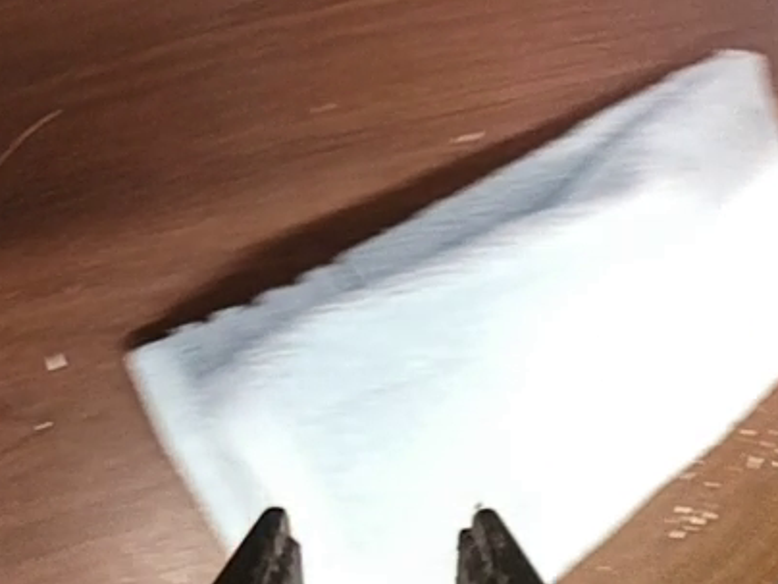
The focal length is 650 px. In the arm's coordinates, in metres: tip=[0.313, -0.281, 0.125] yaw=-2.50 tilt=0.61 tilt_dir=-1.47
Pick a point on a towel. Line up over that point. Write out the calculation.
Towel: pixel (530, 351)
Going straight down, the gripper lands at: (270, 411)
Gap right in the image ~ 0.096 m
Gap up in the image ~ 0.010 m
Image right, in the arm's axes = (cos(yaw), sin(yaw)) = (cos(-2.50), sin(-2.50)) = (-0.801, -0.598)
Image up, in the arm's axes = (-sin(yaw), cos(yaw)) = (0.598, -0.801)
Move = gap right * image right + gap up * image up = 0.096 * (-0.801, -0.598) + 0.010 * (0.598, -0.801) = (-0.071, -0.065) m
New position = tip + move = (0.313, -0.281) + (-0.071, -0.065) = (0.242, -0.346) m
Length of the move = sqrt((-0.071)**2 + (-0.065)**2) = 0.096 m
Lined up already (within 0.02 m)? 0.096 >= 0.02, so no
